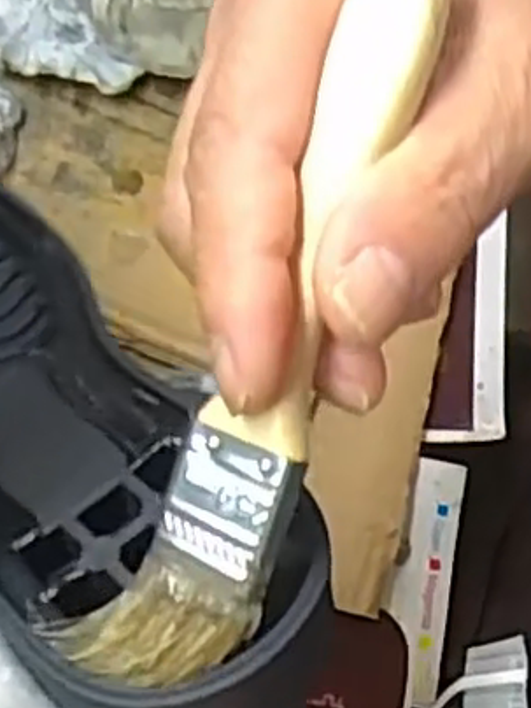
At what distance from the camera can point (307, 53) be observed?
0.175 m

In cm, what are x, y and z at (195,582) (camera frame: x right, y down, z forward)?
(-1.2, 3.8, 18.4)

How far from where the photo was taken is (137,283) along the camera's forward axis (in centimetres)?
38.8

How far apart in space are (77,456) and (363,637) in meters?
0.172

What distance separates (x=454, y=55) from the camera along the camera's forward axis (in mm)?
186

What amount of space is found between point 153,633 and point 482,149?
9.7 cm

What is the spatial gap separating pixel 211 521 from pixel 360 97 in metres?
0.076

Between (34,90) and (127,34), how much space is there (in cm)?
4.9

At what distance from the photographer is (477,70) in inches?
7.22

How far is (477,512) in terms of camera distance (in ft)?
1.335

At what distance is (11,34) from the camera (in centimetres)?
40.5

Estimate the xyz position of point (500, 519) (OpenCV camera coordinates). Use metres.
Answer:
(0.086, 0.060, 0.395)

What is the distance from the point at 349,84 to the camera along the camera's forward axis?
0.182 meters

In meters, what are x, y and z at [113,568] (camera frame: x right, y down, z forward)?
(-0.029, 0.041, 0.207)

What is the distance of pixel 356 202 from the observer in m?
0.167

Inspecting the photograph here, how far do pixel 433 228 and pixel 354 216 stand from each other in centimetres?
1.3

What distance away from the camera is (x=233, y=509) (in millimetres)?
182
